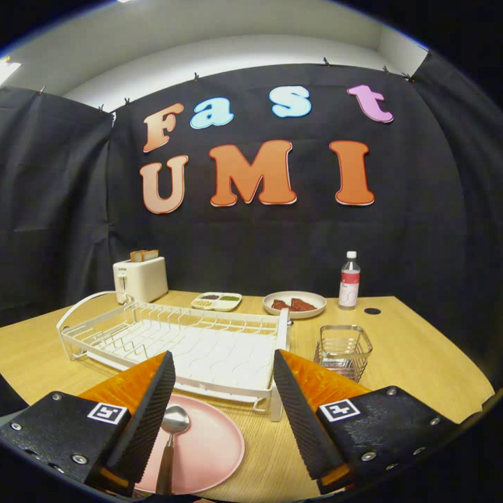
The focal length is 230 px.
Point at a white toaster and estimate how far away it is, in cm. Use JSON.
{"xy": [140, 278], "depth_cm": 67.3}
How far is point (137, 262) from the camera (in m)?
0.725
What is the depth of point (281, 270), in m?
0.840
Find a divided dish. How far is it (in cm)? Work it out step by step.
Position in the image: (216, 300)
Edges: (191, 301), (240, 301)
Size in the image = 240 - 191 = 49 px
Real size ≈ 15.4 cm
Depth = focal length * real size / size in the image = 230 * 15.4 / 49 = 72.3 cm
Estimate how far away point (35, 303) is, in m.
0.766
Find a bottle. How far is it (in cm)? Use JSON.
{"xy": [350, 280], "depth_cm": 56.8}
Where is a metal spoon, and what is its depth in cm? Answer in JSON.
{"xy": [173, 428], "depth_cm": 19.3}
